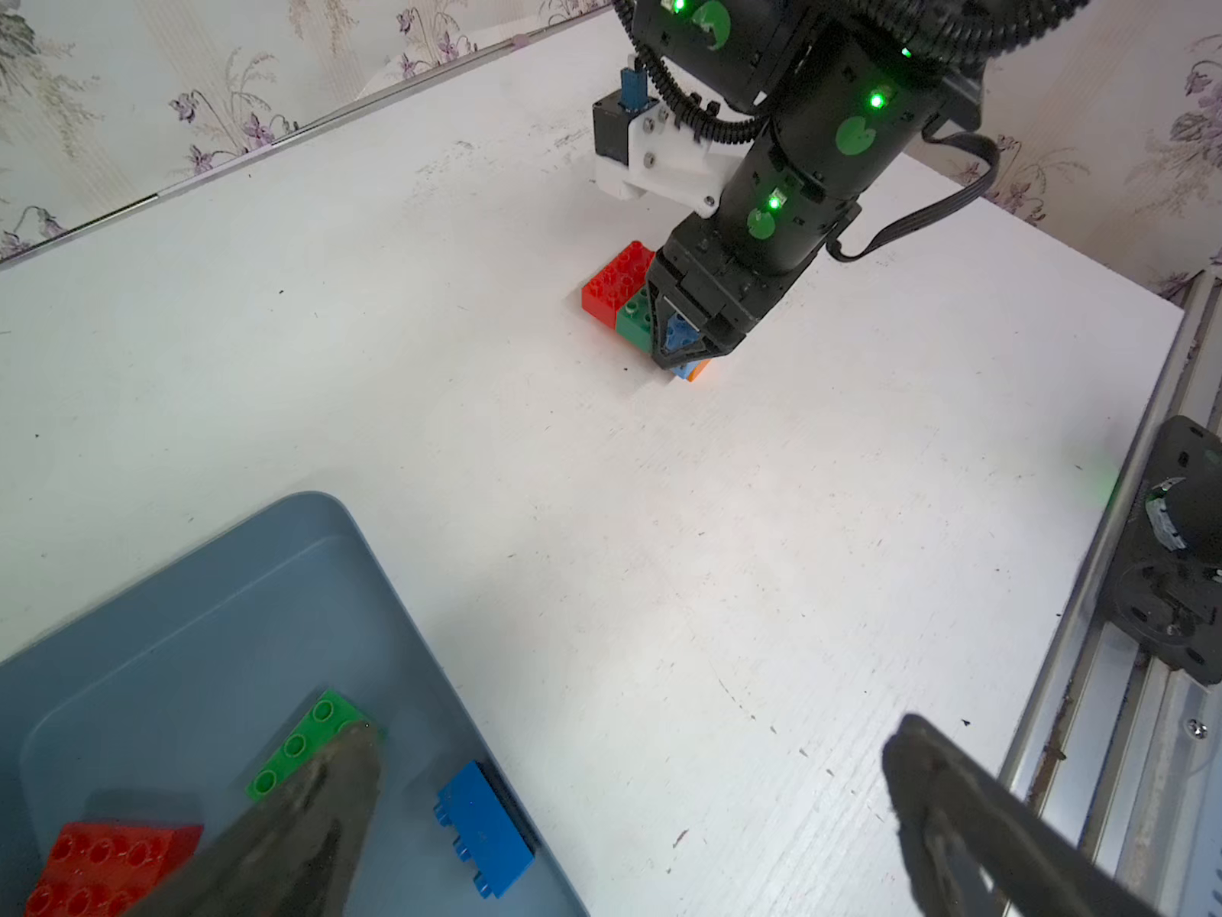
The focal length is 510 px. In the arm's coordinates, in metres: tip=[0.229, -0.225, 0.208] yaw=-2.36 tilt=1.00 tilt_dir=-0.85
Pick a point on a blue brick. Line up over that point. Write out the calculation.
Blue brick: at (483, 830)
Where the gripper would land: (602, 763)
Offset right in the picture ≈ -0.052 m
Offset up in the picture ≈ -0.024 m
Picture right, in the arm's axes = (cos(yaw), sin(yaw)) = (cos(-2.36), sin(-2.36)) = (-0.710, -0.704)
Picture up, in the arm's axes = (-sin(yaw), cos(yaw)) = (0.704, -0.710)
Move = offset right × picture right + offset up × picture up = -0.052 × (-0.710, -0.704) + (-0.024) × (0.704, -0.710) = (0.020, 0.054) m
New position = tip + move = (0.229, -0.225) + (0.020, 0.054) = (0.249, -0.171) m
Distance to move = √(0.020² + 0.054²) = 0.058 m
Lined up to begin with (within 0.02 m)? 0.058 ≥ 0.02, so no
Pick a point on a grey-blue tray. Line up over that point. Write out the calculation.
Grey-blue tray: at (231, 571)
Where the gripper would land: (602, 763)
Offset right in the picture ≈ -0.208 m
Offset up in the picture ≈ 0.086 m
Picture right, in the arm's axes = (cos(yaw), sin(yaw)) = (cos(-2.36), sin(-2.36)) = (-0.710, -0.704)
Picture up, in the arm's axes = (-sin(yaw), cos(yaw)) = (0.704, -0.710)
Move = offset right × picture right + offset up × picture up = -0.208 × (-0.710, -0.704) + 0.086 × (0.704, -0.710) = (0.208, 0.085) m
New position = tip + move = (0.229, -0.225) + (0.208, 0.085) = (0.437, -0.140) m
Distance to move = √(0.208² + 0.085²) = 0.225 m
Lined up to begin with (within 0.02 m)? 0.225 ≥ 0.02, so no
